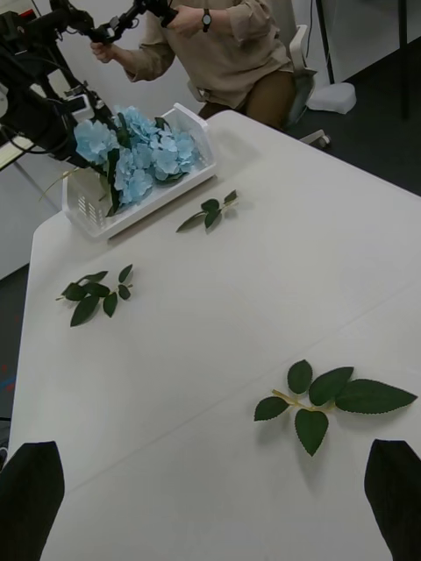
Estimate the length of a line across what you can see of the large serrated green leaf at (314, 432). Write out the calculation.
Physical span ~ 2.6 cm
Edge pixels: (297, 431), (325, 434)
Span in the image = sqrt((325 - 297)**2 + (434 - 431)**2) = 28 px
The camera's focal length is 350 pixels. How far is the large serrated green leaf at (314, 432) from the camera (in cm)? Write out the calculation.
Distance = focal length * physical span / span in the image = 350 * 2.6 / 28 = 32.5 cm
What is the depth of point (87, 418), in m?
0.495
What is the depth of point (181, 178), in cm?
85.2
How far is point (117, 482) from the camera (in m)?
0.410
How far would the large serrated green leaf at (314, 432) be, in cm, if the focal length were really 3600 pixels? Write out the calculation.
Distance = focal length * physical span / span in the image = 3600 * 2.6 / 28 = 334.3 cm
